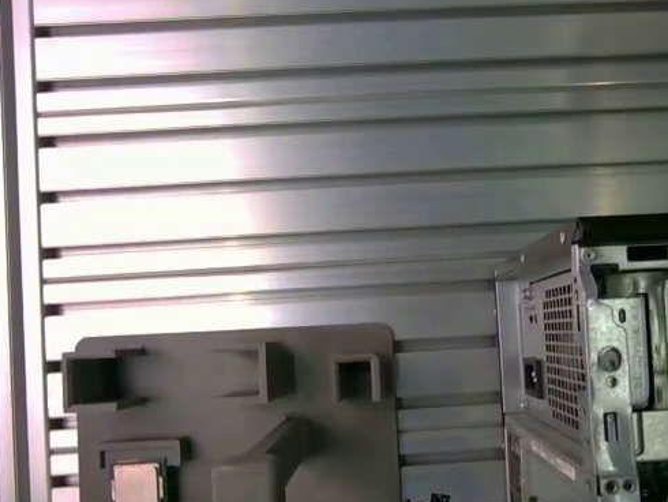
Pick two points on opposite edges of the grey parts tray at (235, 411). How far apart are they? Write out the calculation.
Real span ~ 21.8 cm
Edge pixels: (81, 487), (398, 469)
Span in the image = sqrt((398 - 81)**2 + (487 - 469)**2) = 318 px
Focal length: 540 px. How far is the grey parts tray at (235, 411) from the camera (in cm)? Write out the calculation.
Distance from the camera = focal length * real span / span in the image = 540 * 21.8 / 318 = 37.0 cm
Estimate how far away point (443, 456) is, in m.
0.381
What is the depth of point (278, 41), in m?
0.387
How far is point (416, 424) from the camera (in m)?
0.379
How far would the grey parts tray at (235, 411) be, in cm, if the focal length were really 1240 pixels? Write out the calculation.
Distance from the camera = focal length * real span / span in the image = 1240 * 21.8 / 318 = 85.0 cm
